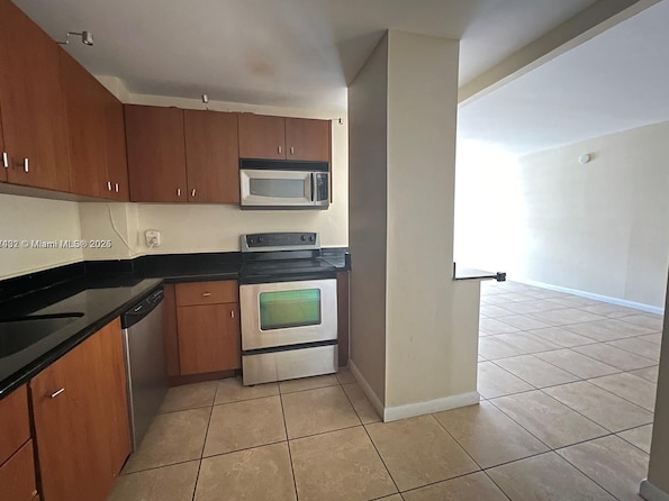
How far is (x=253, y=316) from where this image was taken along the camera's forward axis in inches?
90.7

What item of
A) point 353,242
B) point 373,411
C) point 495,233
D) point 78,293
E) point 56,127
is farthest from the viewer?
point 495,233

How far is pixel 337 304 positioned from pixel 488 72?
2.14 m

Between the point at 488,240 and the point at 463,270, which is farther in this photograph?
the point at 488,240

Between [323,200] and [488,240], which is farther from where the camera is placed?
[488,240]

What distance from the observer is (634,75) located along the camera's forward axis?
252cm

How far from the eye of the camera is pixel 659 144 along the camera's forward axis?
393 cm

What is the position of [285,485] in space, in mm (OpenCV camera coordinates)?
(-246, 1164, 1502)

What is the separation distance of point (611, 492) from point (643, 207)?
427 cm

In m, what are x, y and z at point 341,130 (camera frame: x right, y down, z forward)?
(0.07, -1.23, 3.06)

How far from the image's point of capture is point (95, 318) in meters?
1.30

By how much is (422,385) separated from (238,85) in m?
2.64

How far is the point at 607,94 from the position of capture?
2.93m

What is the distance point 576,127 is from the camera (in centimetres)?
406

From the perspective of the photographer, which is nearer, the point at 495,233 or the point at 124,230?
the point at 124,230

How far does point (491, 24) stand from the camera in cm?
171

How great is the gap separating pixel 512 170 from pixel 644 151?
6.74 ft

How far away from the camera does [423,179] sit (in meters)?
1.87

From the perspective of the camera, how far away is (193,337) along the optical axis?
2271 mm

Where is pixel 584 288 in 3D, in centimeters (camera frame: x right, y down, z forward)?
(403, 60, 496)

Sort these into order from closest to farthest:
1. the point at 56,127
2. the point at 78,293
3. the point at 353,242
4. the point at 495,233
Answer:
the point at 56,127, the point at 78,293, the point at 353,242, the point at 495,233

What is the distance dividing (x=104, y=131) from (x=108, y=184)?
13.6 inches

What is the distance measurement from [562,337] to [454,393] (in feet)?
6.67
